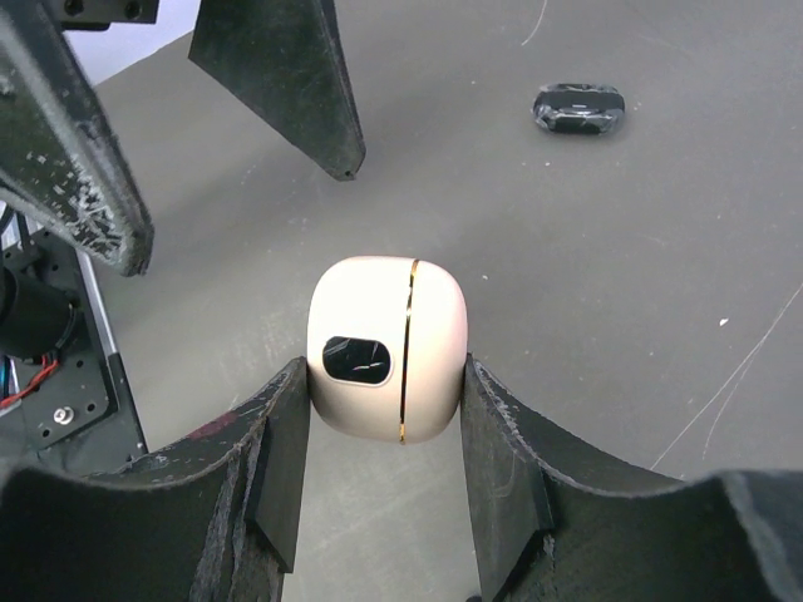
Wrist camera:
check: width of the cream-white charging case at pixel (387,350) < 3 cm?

No

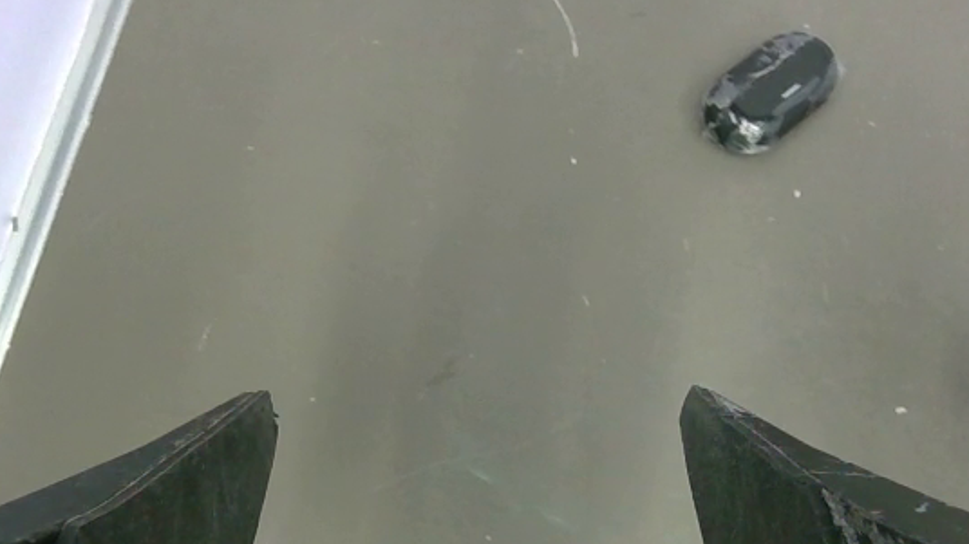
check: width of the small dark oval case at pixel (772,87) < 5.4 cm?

Yes

